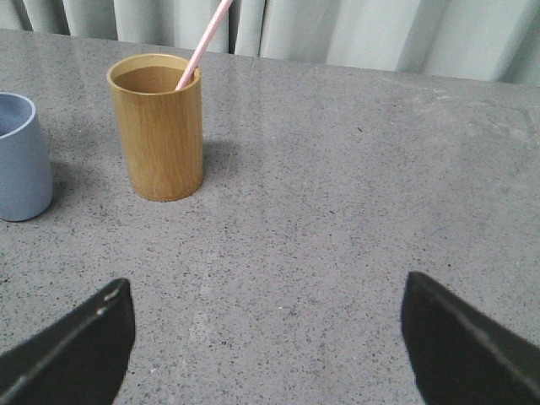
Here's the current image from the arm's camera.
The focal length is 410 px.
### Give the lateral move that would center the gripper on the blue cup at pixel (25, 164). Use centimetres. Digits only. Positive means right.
-21

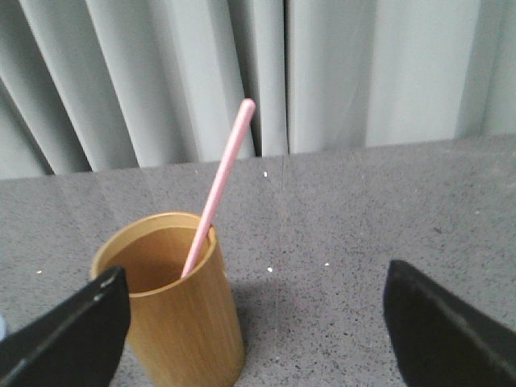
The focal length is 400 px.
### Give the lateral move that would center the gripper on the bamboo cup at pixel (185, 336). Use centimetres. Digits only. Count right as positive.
-5

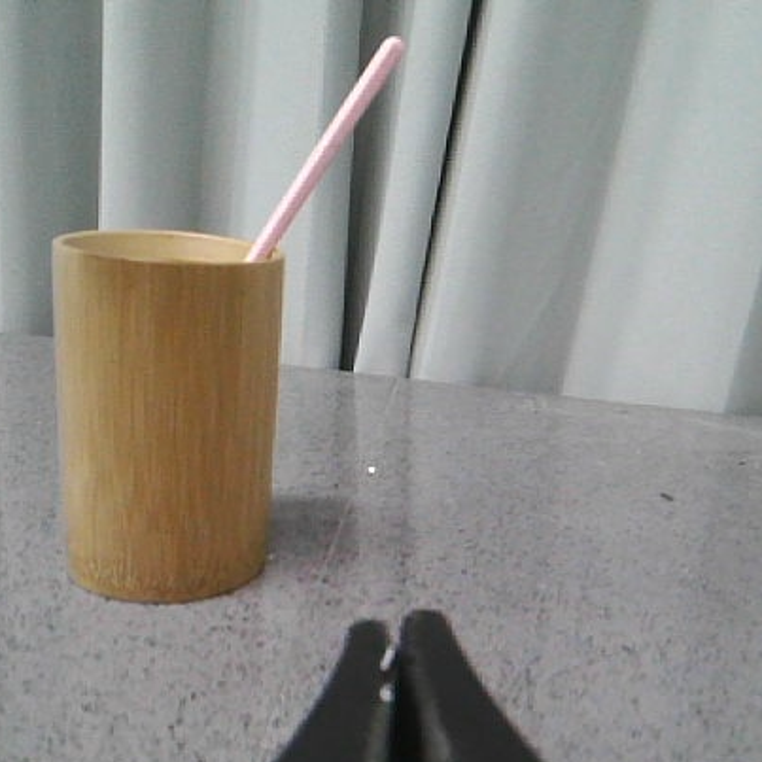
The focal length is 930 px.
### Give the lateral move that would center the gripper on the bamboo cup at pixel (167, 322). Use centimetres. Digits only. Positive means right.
-8

